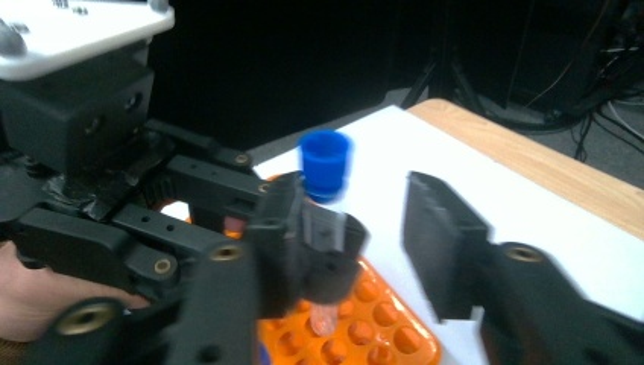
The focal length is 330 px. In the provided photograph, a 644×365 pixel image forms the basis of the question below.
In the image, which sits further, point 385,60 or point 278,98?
point 385,60

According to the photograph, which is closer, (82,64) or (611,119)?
(82,64)

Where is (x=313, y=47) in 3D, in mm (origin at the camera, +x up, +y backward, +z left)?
(470, -1157, 27)

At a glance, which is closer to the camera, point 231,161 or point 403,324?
point 231,161

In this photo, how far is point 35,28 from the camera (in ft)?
0.361

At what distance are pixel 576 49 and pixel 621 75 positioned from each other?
1.698 ft

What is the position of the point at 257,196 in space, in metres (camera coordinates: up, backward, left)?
(-0.007, -0.150, 0.029)

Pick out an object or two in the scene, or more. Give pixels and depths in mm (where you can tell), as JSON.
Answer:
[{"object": "orange rack", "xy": [380, 326], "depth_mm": 231}, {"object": "blue cap", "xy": [327, 161]}]

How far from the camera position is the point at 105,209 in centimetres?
12.2

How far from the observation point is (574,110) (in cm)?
138.7

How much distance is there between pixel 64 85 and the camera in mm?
116

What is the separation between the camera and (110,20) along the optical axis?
0.125 metres

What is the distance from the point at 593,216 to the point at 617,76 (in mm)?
1596

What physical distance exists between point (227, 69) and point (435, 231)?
1.059 m

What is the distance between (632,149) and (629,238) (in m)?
1.364

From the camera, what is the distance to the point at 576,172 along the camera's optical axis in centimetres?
40.9

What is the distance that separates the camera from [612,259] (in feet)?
0.969

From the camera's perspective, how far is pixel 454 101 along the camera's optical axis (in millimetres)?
1498
